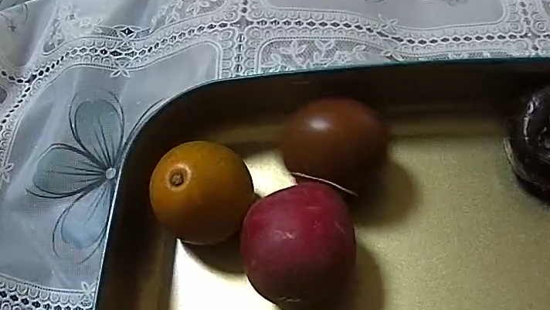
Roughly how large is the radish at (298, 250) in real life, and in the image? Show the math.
Physical size ≈ 4.0 cm
Edge pixels: (285, 188), (311, 306)
Apparent size = √((311 − 285)² + (306 − 188)²) = 121 px
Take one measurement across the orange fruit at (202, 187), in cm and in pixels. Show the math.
Physical size ≈ 3.7 cm
Edge pixels: (176, 237), (224, 146)
Apparent size = √((224 − 176)² + (237 − 146)²) = 103 px
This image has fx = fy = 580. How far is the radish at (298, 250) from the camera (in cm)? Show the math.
Depth = focal length × physical size ÷ apparent size = 580 × 4.0 ÷ 121 = 19.2 cm
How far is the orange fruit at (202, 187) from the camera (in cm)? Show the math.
Depth = focal length × physical size ÷ apparent size = 580 × 3.7 ÷ 103 = 20.8 cm
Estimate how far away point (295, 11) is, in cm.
25.5
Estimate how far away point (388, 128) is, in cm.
23.2
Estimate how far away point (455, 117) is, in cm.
22.8
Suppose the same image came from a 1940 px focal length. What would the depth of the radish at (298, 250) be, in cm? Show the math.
Depth = focal length × physical size ÷ apparent size = 1940 × 4.0 ÷ 121 = 64.1 cm
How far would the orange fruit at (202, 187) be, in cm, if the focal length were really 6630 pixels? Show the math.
Depth = focal length × physical size ÷ apparent size = 6630 × 3.7 ÷ 103 = 238.2 cm
